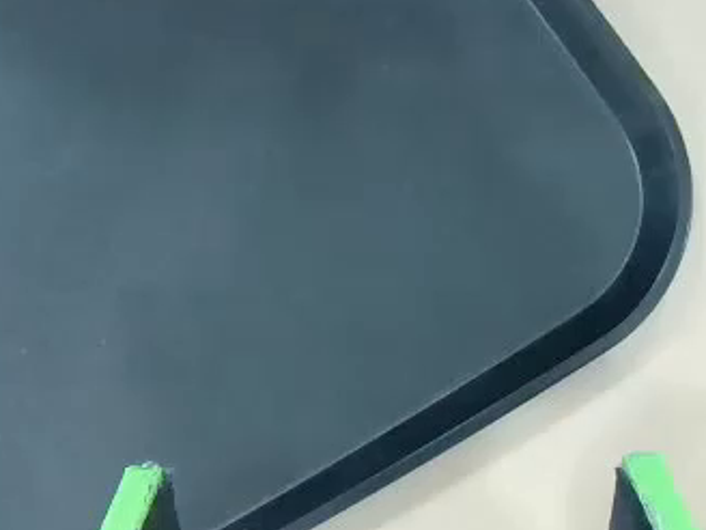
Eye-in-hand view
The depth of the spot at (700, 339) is 23.8 cm.
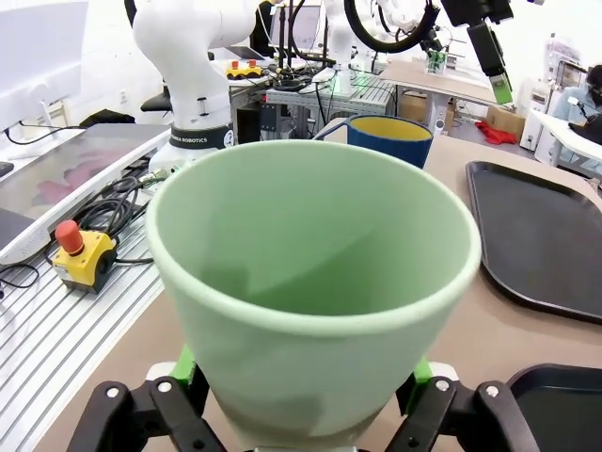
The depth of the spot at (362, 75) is 199.9 cm.
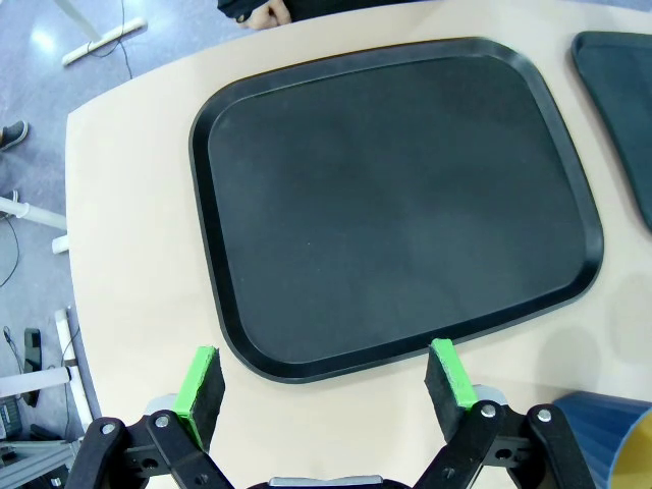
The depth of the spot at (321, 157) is 30.5 cm.
